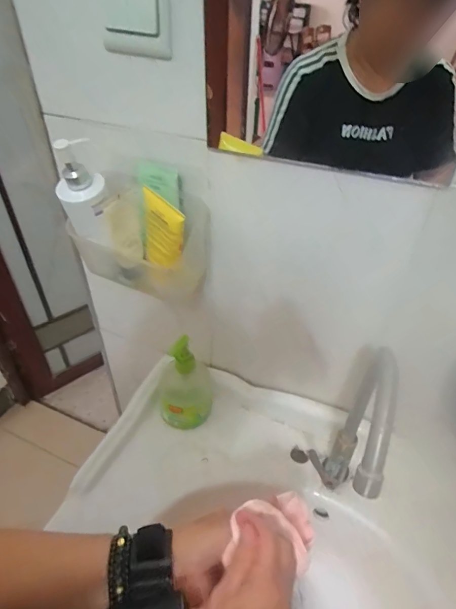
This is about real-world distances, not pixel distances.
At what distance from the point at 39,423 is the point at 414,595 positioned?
4.451 ft

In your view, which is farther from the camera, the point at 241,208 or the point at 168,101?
the point at 168,101

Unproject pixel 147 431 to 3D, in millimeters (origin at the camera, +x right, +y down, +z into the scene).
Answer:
(-130, 204, 626)

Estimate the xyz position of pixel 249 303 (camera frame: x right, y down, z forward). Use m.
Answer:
(0.032, -0.001, 0.596)

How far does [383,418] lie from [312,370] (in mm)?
285

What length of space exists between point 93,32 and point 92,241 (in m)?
0.277

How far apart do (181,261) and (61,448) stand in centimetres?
123.0

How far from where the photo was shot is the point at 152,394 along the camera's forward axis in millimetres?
646

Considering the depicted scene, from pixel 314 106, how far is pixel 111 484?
80.4cm

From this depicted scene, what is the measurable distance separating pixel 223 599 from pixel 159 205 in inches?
13.65

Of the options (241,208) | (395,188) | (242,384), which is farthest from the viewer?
(242,384)

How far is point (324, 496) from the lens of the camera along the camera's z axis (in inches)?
21.82

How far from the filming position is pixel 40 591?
31.2 centimetres

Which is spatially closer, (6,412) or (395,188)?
(395,188)

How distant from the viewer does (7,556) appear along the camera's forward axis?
0.315 meters

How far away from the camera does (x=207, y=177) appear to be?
469 millimetres

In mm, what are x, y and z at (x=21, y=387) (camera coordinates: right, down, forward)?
(-781, 313, 1475)

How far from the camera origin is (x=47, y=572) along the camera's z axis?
317 millimetres

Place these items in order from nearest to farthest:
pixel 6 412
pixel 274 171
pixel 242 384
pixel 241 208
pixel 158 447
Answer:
pixel 274 171 < pixel 241 208 < pixel 158 447 < pixel 242 384 < pixel 6 412

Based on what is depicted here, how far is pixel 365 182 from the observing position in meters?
0.405

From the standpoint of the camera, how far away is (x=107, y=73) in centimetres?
65.5

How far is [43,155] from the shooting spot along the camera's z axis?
110.8cm
